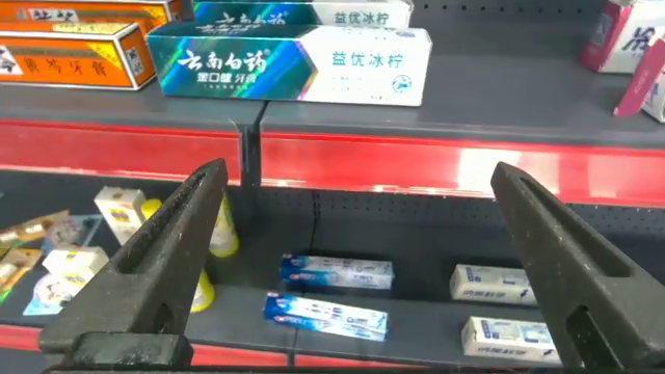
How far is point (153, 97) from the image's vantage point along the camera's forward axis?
28.3cm

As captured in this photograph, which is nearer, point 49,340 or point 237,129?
point 49,340

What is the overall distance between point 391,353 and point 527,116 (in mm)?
422

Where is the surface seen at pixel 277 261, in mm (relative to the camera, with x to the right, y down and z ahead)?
(-106, 136, 658)

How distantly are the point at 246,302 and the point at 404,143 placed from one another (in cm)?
46.4

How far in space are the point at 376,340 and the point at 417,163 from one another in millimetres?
398

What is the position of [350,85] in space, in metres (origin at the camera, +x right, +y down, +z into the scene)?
(0.014, -0.082, 0.264)

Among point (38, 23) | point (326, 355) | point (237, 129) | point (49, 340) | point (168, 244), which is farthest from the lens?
point (326, 355)

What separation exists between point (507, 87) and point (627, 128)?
93mm

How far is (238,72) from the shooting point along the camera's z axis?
265 millimetres

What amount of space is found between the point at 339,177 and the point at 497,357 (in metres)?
0.45

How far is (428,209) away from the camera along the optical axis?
714 mm

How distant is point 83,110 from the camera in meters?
0.26

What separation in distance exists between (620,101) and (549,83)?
60mm

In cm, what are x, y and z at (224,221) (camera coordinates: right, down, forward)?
(-19.4, 5.5, 60.9)

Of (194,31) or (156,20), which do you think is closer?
(194,31)

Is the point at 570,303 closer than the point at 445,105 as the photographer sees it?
Yes

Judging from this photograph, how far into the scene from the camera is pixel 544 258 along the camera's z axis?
95 mm

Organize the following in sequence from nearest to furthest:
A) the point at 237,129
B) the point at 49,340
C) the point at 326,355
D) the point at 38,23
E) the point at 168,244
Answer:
the point at 49,340 < the point at 168,244 < the point at 237,129 < the point at 38,23 < the point at 326,355

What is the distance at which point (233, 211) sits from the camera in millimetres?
741

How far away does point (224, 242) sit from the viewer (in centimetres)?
63.8

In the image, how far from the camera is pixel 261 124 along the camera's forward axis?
250 millimetres

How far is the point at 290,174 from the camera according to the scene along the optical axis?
256 millimetres
